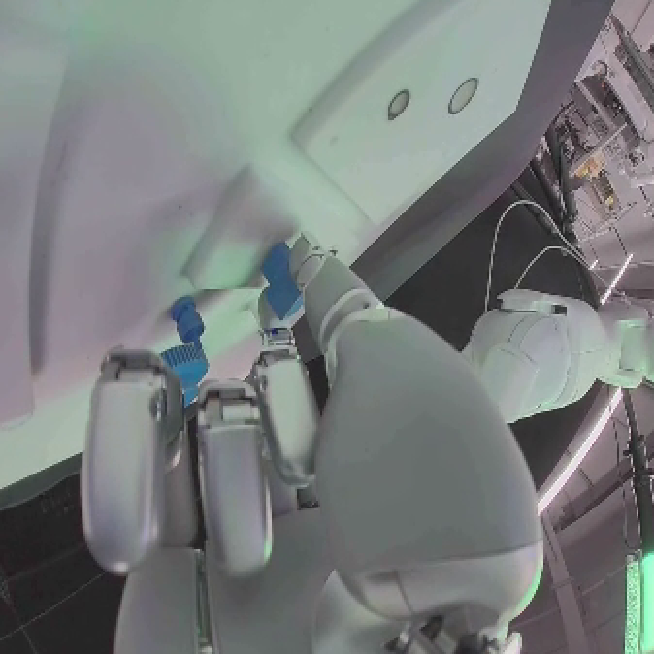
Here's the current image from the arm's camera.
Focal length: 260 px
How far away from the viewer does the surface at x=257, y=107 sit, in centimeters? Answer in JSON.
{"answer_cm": 7.1}
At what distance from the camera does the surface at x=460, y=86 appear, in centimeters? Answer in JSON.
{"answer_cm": 10.3}
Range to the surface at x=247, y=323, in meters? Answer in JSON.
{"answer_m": 0.202}
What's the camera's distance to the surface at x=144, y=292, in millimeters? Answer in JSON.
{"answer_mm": 97}
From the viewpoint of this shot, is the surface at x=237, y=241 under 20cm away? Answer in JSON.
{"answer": true}
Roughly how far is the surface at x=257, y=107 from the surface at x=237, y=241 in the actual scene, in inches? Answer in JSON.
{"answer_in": 1.9}
